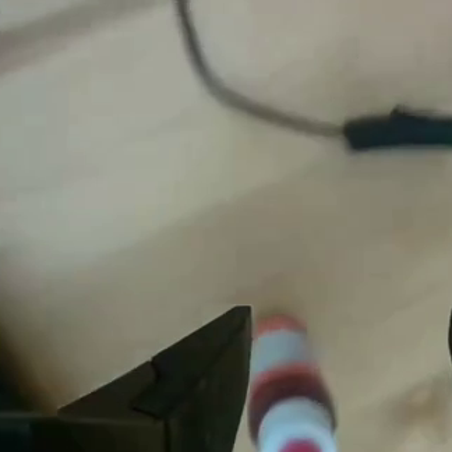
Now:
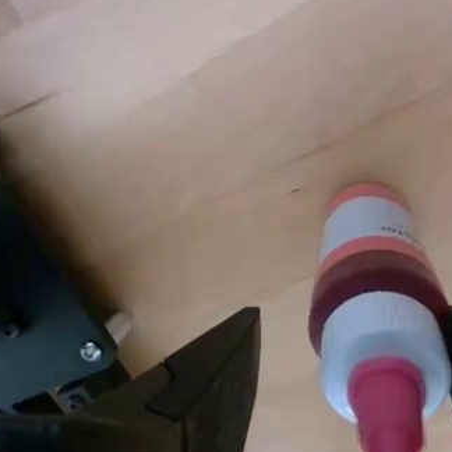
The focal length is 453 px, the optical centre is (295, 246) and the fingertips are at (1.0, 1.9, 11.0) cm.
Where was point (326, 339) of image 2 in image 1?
[261, 434]
